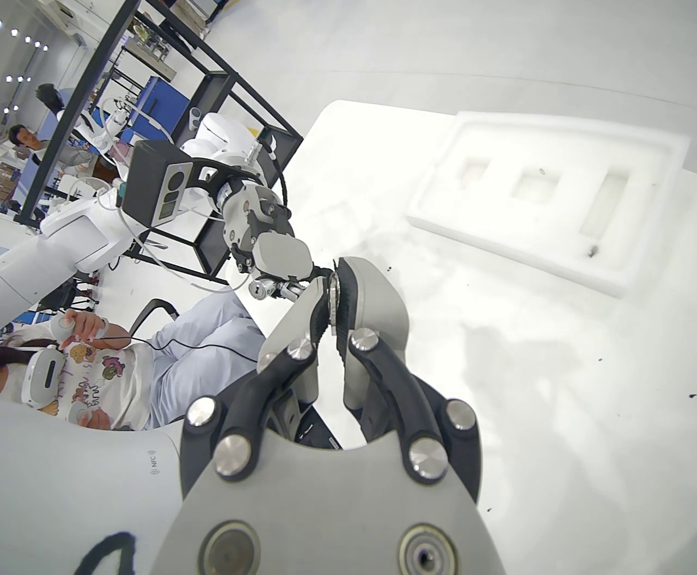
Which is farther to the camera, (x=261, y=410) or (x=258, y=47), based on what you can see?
(x=258, y=47)

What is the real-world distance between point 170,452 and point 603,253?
644 millimetres

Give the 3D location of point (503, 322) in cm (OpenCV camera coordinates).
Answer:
(22.1, 6.4, 35.1)

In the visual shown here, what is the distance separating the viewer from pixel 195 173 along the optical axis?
265 mm

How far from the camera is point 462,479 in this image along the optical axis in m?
0.056

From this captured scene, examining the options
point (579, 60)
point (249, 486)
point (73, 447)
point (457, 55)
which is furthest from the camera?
point (457, 55)

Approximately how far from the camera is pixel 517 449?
301 millimetres

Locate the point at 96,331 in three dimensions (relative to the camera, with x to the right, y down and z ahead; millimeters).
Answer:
(-765, 174, 765)

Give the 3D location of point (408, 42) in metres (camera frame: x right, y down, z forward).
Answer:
(0.376, -1.353, 1.433)

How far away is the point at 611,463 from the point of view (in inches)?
9.75

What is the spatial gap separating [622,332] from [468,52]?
149.0 centimetres

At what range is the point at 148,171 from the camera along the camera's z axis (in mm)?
195

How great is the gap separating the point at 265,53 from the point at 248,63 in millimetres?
294

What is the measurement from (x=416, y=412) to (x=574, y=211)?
387mm

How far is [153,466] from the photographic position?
1.141ft

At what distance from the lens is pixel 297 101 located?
6.228 ft

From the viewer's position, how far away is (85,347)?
0.720m

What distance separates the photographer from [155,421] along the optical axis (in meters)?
0.800

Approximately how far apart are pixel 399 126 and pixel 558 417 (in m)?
0.566

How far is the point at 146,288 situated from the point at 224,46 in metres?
3.450

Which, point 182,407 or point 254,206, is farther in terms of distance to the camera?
point 182,407

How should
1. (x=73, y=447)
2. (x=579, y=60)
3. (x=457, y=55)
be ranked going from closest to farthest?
(x=73, y=447) < (x=579, y=60) < (x=457, y=55)

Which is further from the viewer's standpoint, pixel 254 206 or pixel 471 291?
pixel 471 291
